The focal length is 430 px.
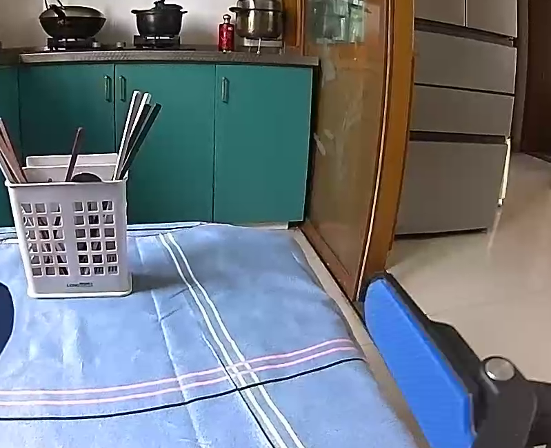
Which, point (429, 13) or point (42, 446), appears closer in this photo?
point (42, 446)

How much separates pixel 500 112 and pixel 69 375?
212.1cm

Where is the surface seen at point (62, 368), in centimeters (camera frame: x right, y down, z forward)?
(-20.6, 15.4, 37.5)

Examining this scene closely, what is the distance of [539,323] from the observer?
137.3cm

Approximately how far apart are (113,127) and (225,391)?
150.3 centimetres

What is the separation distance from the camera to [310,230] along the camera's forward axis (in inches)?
76.15

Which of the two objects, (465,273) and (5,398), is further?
(465,273)

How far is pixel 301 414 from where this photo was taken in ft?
1.196

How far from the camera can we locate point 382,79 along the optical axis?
1.223 metres

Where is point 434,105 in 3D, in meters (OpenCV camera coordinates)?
(0.733, -0.498, 1.772)

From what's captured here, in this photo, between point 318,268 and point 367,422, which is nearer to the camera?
point 367,422

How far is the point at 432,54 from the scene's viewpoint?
5.507 ft

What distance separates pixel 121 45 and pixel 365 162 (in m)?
1.364

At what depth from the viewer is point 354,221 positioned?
1.488 meters

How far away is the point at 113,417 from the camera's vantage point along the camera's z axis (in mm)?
331

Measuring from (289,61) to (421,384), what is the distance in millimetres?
1769

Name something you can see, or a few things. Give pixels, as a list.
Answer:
- glass sliding door (343, 45)

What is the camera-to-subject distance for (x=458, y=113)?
1.814 metres
